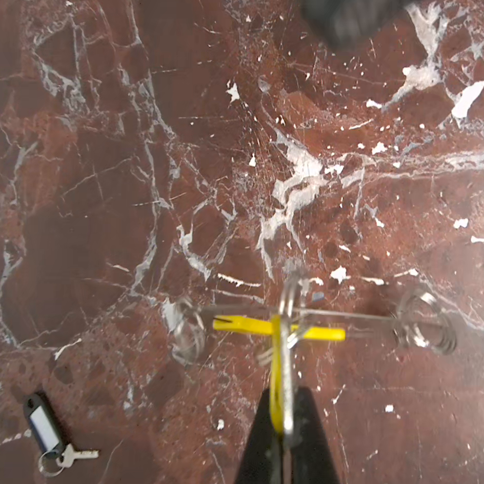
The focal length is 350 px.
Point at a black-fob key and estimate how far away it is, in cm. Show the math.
Location: (40, 415)
Opposite edges: (30, 395), (58, 455)
Apparent size = √((58 - 30)² + (455 - 395)²) = 66 px
True size ≈ 4.8 cm
Distance from the camera = focal length × true size / apparent size = 350 × 4.8 / 66 = 25.5 cm
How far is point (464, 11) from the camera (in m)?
0.225
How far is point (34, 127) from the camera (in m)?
0.284
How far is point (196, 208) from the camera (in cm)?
25.2
